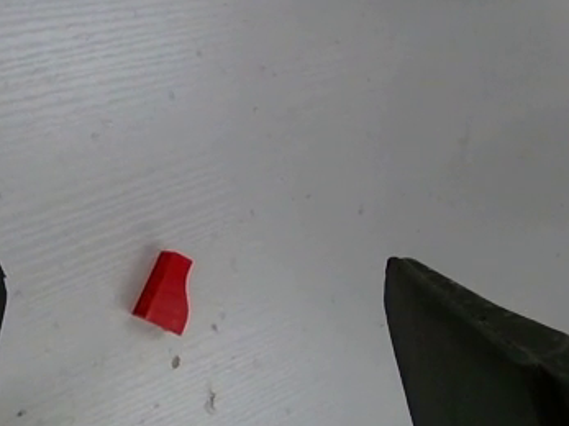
Prompt: hmm, the small red lego seen at (161, 307)... left of my hand or right?
Response: Left for the small red lego seen at (161, 307).

Prompt: I need the approach-axis distance from the fingertips to the small red lego seen at (161, 307).
Response: It's 0.057 meters.

